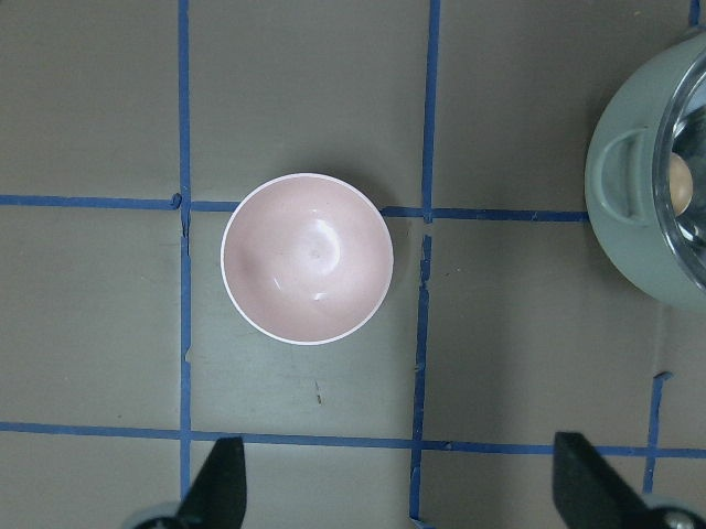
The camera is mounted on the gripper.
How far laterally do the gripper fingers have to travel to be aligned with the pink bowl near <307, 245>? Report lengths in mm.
61 mm left.
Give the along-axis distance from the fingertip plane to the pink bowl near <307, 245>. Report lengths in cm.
34.7 cm.
